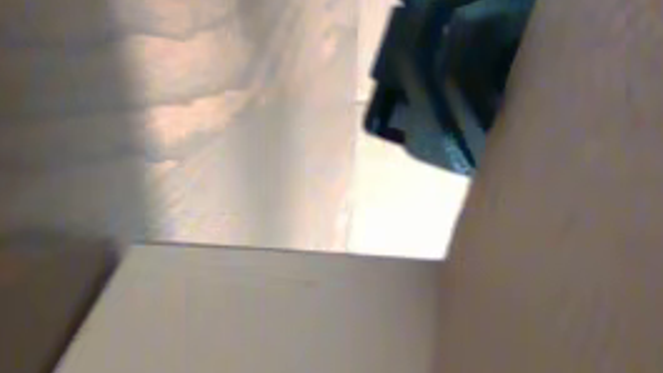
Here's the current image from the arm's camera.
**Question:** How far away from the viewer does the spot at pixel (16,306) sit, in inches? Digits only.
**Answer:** 7.6

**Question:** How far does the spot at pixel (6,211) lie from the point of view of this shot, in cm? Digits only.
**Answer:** 18.9

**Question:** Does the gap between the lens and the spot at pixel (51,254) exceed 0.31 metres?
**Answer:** No.

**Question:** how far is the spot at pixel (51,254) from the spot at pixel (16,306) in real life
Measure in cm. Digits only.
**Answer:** 2.3

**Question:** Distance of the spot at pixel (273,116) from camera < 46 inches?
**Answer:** Yes.

